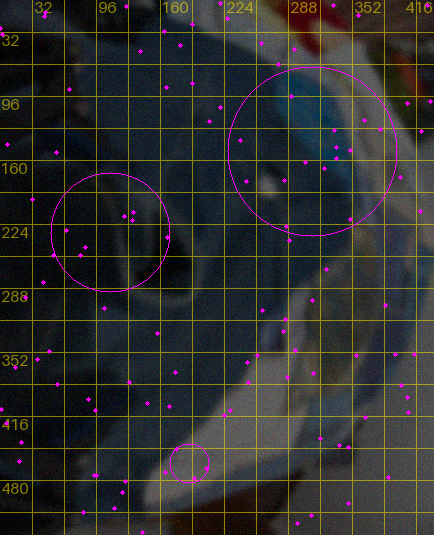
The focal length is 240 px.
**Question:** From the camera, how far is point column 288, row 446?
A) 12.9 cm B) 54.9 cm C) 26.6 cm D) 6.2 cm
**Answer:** C

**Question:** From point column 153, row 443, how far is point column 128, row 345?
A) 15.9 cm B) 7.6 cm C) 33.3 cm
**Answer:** B

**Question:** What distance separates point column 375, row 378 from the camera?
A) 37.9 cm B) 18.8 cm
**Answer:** A

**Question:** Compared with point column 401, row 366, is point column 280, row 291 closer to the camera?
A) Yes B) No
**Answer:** A

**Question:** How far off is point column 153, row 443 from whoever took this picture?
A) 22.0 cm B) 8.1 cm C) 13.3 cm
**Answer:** C

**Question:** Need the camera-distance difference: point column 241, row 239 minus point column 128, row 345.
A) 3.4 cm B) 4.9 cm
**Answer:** B

